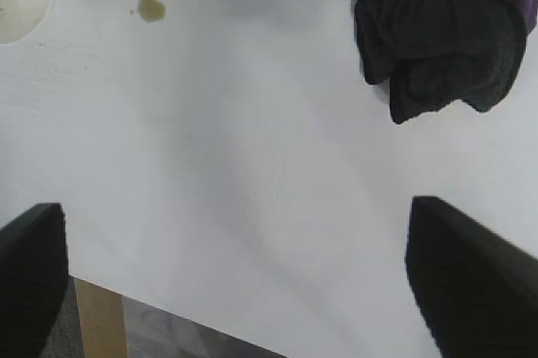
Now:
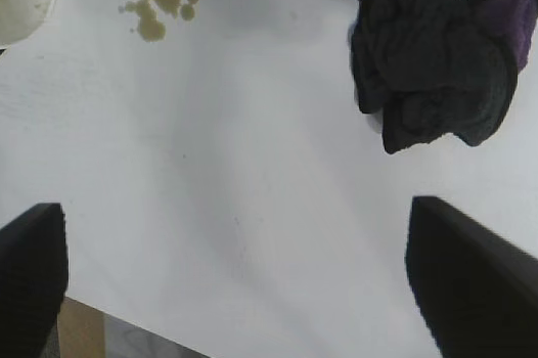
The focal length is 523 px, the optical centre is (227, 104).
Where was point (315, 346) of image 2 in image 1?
[330, 319]
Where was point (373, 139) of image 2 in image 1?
[381, 110]
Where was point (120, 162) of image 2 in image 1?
[127, 145]
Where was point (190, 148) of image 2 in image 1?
[196, 128]
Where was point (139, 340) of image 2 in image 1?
[156, 320]
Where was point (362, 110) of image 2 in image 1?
[368, 81]
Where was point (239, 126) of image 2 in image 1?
[245, 103]
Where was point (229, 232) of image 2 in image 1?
[239, 210]
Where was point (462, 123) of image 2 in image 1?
[471, 89]
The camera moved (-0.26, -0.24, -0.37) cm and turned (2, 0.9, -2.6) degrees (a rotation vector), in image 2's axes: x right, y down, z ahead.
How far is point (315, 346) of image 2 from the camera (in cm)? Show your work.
Same point in image 1: (330, 319)
Lens distortion: small
Corrected for the turn = (330, 319) rotated by (-2, -0.9, 2.6) degrees = (313, 344)
Disparity in x = 313 − 315 = -2 px, too small to triangulate
Depth ≈ 35.4 cm
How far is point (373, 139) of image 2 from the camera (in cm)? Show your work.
Same point in image 1: (381, 110)
Lens distortion: small
Corrected for the turn = (381, 110) rotated by (-2, -0.9, 2.6) degrees = (371, 135)
Disparity in y = 135 − 139 = -4 px, too small to triangulate
Depth ≈ 30.8 cm
